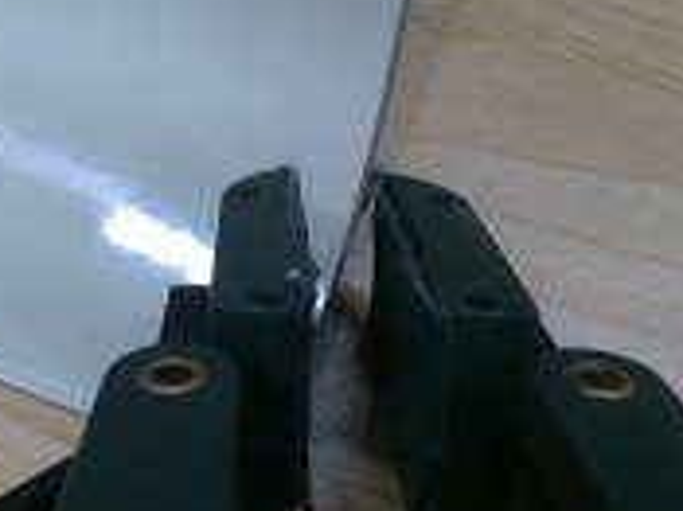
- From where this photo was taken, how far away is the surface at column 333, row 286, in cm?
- 10.4 cm
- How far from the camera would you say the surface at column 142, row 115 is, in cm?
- 12.7 cm
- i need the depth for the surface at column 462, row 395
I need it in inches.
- 2.9 in
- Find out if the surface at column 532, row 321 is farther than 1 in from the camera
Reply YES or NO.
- YES
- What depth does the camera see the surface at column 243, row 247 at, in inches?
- 3.1 in
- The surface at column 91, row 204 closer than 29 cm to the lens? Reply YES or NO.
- YES
